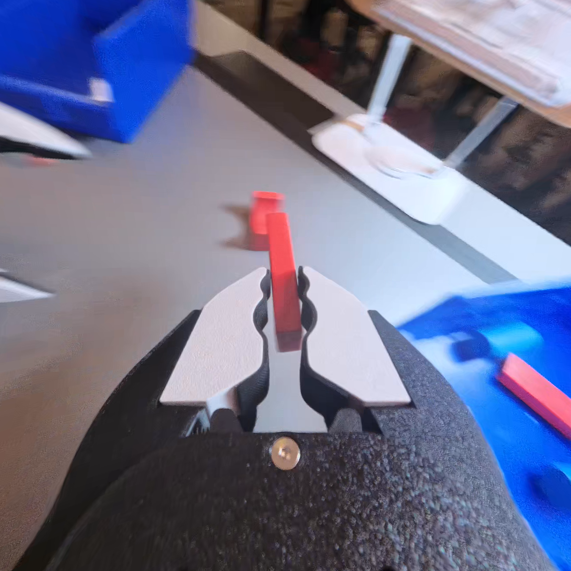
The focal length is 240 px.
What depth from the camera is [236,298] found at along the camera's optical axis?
0.102 m

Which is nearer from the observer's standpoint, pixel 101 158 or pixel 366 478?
pixel 366 478

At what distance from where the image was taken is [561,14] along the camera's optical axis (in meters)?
0.198

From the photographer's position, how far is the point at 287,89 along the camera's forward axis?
43.9cm

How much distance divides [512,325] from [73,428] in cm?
39.9

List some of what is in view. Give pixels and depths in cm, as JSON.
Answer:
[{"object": "red pillar block", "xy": [282, 278], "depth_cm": 13.2}, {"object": "worktop", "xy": [123, 247], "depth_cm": 24.0}]

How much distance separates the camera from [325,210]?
0.315m

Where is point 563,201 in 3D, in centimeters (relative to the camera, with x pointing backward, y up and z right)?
(-140.9, 49.6, 163.3)

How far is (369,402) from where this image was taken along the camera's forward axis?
63 millimetres

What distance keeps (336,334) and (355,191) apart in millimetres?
314

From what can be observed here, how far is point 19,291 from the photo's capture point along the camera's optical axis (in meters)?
0.138

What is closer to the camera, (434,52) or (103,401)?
(103,401)

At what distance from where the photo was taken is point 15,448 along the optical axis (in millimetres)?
159

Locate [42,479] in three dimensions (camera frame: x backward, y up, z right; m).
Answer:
(-0.155, -0.126, -0.157)

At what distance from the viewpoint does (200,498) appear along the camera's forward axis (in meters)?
0.043

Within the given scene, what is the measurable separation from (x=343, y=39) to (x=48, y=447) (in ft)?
7.682

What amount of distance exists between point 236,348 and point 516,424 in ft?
0.991

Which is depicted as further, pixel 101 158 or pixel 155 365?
pixel 101 158
